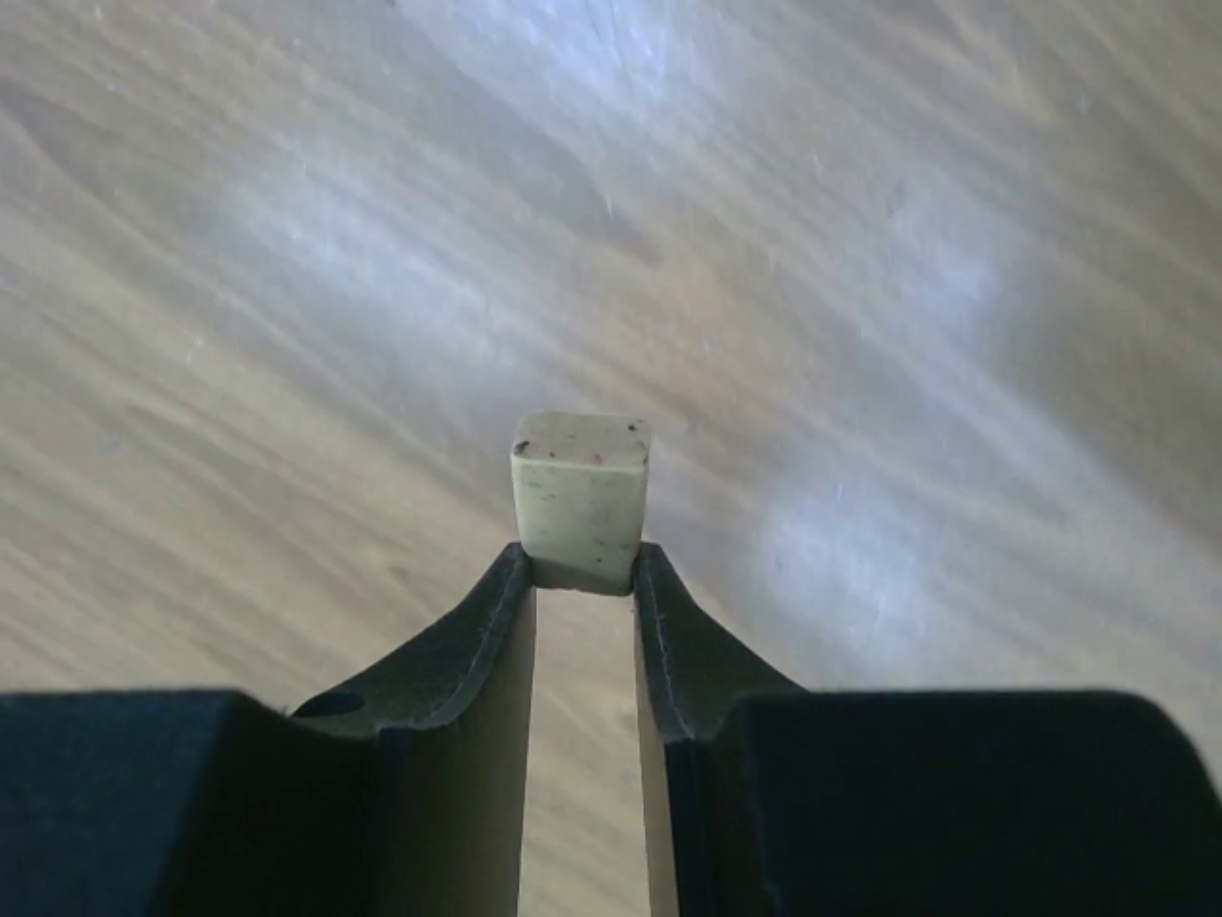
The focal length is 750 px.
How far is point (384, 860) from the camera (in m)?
0.059
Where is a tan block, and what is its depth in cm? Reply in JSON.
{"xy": [583, 495], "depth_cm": 12.3}
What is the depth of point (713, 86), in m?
0.183
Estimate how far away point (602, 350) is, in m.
0.210
